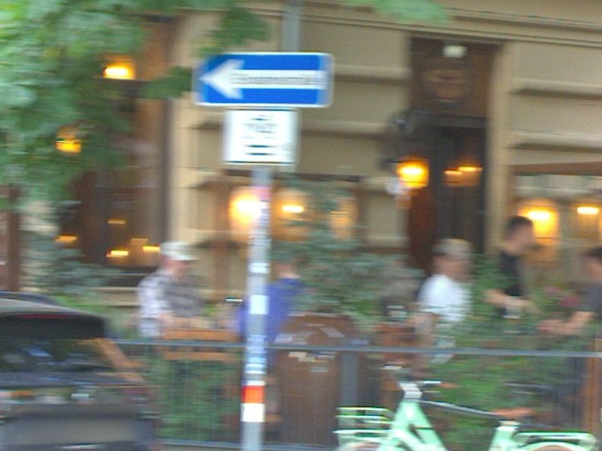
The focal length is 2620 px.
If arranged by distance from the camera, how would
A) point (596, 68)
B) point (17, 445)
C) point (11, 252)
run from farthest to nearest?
point (596, 68)
point (11, 252)
point (17, 445)

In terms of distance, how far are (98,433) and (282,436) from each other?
12.4 feet

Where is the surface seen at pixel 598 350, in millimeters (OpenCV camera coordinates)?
(1801, 751, 15871)

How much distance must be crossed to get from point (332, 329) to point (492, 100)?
747 centimetres

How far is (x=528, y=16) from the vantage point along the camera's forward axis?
77.2 feet

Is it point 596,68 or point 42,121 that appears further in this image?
point 596,68

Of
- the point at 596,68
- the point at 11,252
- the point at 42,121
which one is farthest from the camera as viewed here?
the point at 596,68

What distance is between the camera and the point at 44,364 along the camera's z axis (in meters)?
13.9

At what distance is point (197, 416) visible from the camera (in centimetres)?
1715

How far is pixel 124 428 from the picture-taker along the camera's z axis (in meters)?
14.0

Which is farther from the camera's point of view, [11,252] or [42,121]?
[11,252]

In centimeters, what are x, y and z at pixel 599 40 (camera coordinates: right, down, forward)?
(273, -168, 2408)

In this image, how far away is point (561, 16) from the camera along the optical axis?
78.1 feet

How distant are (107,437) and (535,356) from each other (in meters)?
2.98

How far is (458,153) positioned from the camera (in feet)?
79.5

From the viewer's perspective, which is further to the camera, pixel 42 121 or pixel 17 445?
pixel 42 121

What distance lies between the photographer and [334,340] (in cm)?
1659

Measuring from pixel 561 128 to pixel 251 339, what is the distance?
698 centimetres

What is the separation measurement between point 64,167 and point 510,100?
22.0 ft

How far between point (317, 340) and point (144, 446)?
2722mm

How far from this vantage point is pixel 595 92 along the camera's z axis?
23.9 meters

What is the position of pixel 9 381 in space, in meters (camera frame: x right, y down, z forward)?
(-1.51, 0.80, 13.57)

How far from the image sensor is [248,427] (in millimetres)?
17083
